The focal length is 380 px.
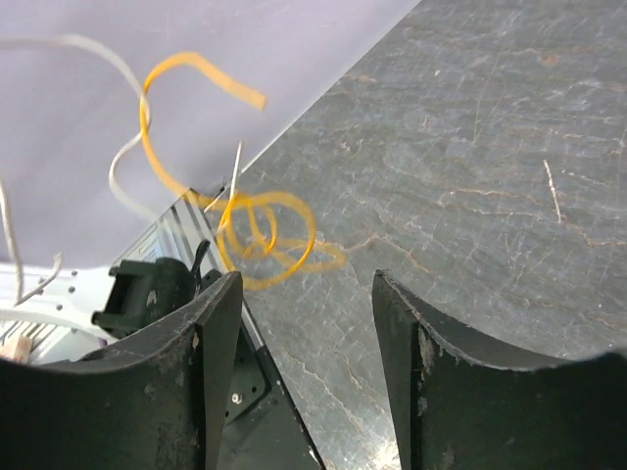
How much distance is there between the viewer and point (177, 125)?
0.601 metres

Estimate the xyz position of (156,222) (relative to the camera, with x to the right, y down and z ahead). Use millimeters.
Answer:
(-276, -23, 677)

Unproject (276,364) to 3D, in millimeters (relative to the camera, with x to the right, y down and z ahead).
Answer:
(-37, 137, 404)

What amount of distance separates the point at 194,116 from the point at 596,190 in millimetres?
534

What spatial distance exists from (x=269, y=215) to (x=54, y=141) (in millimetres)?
324

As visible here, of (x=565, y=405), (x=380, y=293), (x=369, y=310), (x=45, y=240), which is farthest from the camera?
(x=45, y=240)

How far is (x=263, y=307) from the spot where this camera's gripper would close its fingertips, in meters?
0.315

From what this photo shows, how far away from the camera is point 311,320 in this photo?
408mm

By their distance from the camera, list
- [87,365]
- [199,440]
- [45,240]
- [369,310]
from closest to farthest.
[87,365] → [199,440] → [369,310] → [45,240]

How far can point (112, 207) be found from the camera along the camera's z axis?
63.0cm

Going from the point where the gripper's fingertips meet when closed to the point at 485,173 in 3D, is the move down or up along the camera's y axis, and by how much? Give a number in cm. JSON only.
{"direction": "up", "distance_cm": 8.0}

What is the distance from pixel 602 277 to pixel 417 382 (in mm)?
276

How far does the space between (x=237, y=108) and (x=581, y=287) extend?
533mm

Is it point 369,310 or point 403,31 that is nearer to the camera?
point 369,310

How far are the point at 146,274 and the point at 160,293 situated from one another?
0.023 m

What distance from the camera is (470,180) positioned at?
0.386 meters

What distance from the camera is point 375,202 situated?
438 mm

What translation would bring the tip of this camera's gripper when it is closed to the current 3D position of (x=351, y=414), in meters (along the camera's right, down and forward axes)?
(0.037, 0.141, 0.188)

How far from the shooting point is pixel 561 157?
0.347 m

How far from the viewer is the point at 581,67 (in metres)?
0.381

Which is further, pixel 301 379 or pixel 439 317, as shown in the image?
pixel 301 379

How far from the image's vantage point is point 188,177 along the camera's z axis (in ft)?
2.171

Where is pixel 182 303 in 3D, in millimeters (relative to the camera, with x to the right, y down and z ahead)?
(-125, 65, 371)

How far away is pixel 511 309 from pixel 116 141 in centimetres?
56.5

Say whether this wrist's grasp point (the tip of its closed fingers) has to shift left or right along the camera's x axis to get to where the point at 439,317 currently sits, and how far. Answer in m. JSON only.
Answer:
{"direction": "right", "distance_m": 0.035}

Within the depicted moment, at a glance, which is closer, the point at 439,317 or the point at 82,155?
the point at 439,317

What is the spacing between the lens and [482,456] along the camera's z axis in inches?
2.52
